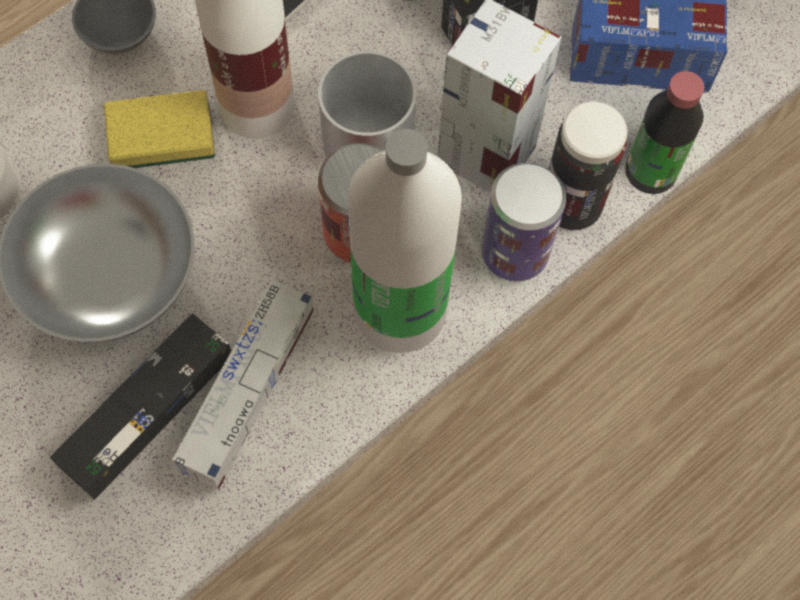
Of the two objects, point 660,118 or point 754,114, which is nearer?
point 660,118

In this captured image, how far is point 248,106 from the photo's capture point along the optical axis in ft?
3.926

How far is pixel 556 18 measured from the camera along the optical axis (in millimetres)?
1314

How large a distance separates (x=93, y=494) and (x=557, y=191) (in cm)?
48.5

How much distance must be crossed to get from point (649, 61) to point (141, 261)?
532 mm

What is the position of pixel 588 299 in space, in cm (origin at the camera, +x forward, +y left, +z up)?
(218.5, -32.8, 0.1)

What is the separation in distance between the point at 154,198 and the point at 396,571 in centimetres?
99.3

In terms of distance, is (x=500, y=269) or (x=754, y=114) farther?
(x=754, y=114)

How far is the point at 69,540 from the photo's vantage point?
110.0cm

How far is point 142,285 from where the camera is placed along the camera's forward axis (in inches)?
46.76

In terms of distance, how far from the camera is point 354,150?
1.126m

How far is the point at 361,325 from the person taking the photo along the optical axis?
1157 mm

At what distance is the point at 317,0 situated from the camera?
4.324 feet

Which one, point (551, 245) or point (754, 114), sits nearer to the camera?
point (551, 245)

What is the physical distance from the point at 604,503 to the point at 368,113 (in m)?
1.010

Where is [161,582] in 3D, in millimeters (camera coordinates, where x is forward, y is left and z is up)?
(1087, 206, -244)

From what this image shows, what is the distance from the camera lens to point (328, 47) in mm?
1296
